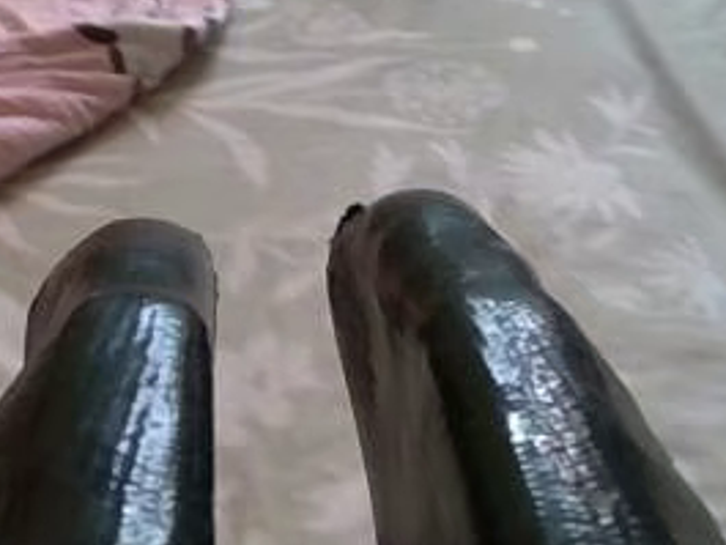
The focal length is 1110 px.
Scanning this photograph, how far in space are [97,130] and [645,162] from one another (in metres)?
0.353

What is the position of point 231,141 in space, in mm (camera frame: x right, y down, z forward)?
(-86, -83, 697)

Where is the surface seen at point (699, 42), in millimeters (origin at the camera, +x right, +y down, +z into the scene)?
(248, -171, 855)

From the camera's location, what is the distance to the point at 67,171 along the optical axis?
653 mm

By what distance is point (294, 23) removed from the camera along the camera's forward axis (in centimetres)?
82.5

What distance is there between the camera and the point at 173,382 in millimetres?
68

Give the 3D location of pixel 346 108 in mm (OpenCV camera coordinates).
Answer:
(-14, -110, 743)

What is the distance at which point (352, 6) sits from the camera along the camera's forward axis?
853mm

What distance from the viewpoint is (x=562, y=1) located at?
2.921 ft

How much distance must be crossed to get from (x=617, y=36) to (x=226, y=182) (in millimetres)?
356

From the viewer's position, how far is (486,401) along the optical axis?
0.223 ft

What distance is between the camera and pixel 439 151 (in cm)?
71.5

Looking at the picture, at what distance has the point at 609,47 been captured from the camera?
0.841 meters

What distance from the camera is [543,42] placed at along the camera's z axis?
839mm
